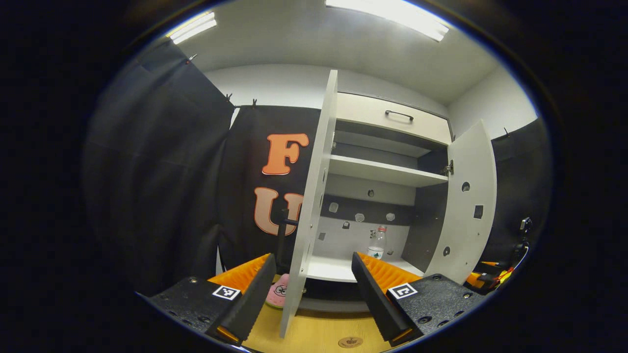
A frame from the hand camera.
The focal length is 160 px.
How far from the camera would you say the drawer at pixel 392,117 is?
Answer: 18.8 in.
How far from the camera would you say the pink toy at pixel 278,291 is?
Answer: 18.1 in.
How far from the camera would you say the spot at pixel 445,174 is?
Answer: 17.7 in.
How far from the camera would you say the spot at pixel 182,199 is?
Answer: 23.9 in.
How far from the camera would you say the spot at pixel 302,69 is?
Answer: 53.3 in.
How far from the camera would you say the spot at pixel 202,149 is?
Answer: 28.8 in.
